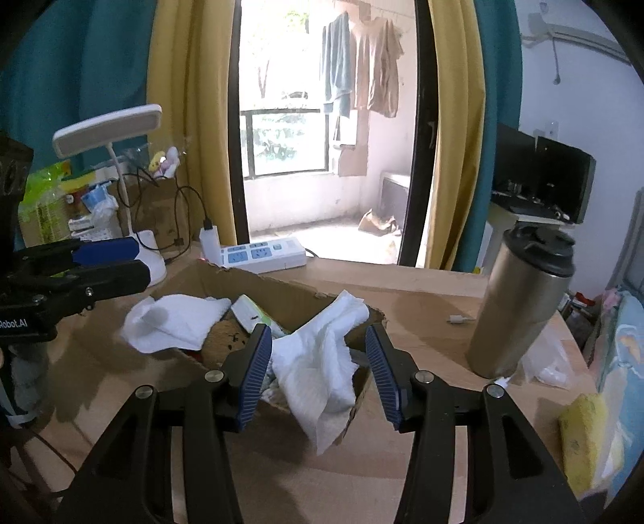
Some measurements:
Along the viewing direction, how far away is the crumpled white cloth @ (318, 369) (metres)? Return JSON.
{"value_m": 0.191}

Along the viewing direction, how far away is the light wooden table @ (423, 290) (metres)? Return JSON.
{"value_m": 0.370}

Along the viewing direction, how far away is the surface at (257, 317) (metres)? Return JSON.
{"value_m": 0.229}

Along the viewing direction, how far away is the surface at (379, 57) (metres)? Return JSON.
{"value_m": 1.113}

Along the viewing direction, how far away is the surface at (430, 121) (metres)? Return JSON.
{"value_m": 0.885}

